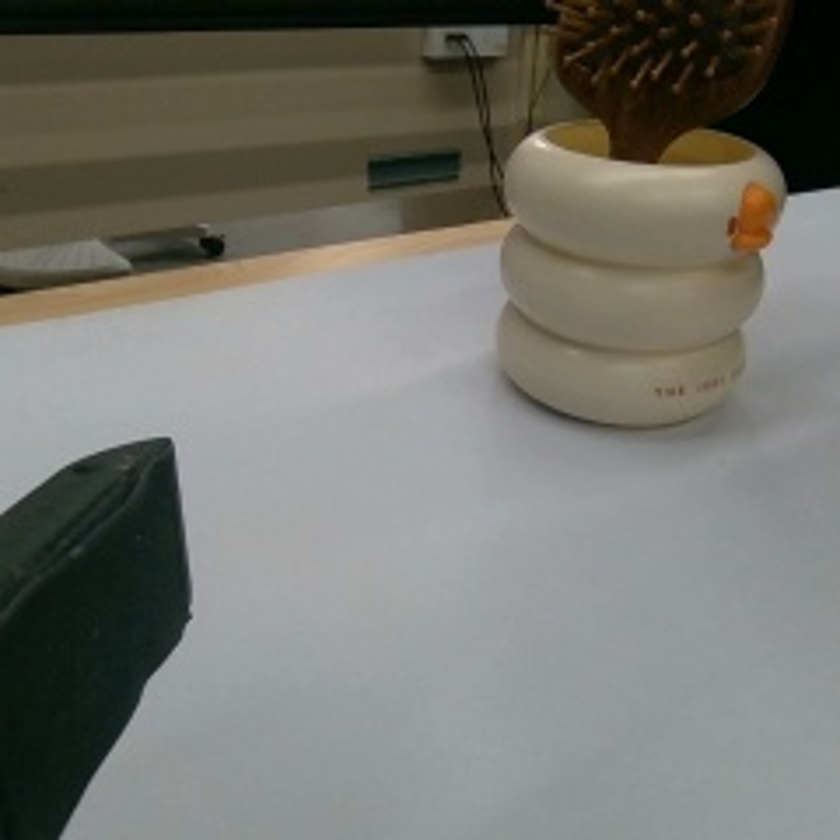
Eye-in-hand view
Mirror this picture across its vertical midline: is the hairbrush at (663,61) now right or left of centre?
left

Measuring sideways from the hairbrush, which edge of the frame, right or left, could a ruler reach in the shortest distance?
right

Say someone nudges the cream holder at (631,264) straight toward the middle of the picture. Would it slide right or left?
left

